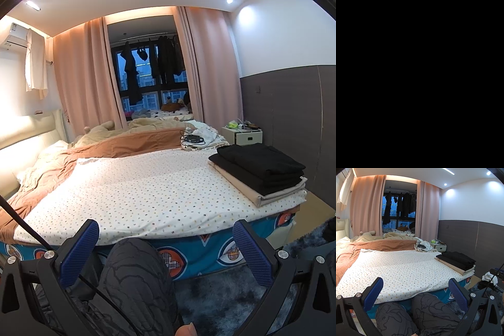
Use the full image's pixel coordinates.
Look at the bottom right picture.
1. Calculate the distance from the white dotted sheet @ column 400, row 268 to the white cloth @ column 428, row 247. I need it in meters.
0.774 m
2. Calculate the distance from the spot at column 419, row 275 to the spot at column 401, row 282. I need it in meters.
0.146 m
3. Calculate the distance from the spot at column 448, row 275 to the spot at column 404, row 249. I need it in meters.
0.828 m
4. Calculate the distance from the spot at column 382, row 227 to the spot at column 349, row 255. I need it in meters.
1.759 m
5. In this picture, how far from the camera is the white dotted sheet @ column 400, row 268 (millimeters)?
609 mm
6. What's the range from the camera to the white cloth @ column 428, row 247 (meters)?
1.290 m
